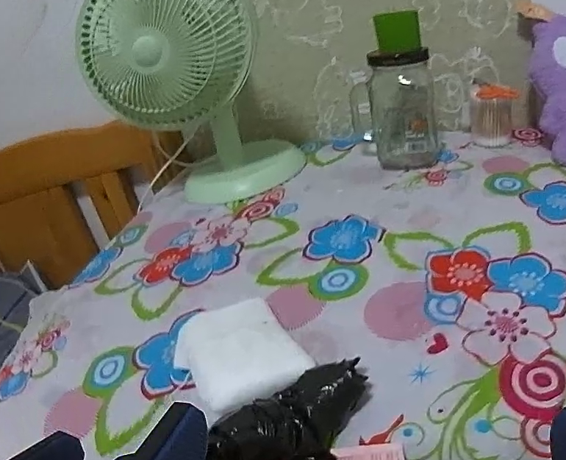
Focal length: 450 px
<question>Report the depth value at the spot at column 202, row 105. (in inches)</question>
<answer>19.8 in or so.</answer>
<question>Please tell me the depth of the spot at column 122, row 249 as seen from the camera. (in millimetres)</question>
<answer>The camera is 543 mm from the spot at column 122, row 249.</answer>
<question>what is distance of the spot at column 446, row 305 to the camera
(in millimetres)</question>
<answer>Close to 309 mm.</answer>
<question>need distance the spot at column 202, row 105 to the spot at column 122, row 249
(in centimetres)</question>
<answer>Best guess: 19.7 cm.</answer>
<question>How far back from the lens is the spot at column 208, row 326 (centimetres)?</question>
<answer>About 31.6 cm from the camera.</answer>
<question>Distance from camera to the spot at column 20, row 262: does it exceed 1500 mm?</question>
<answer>No</answer>
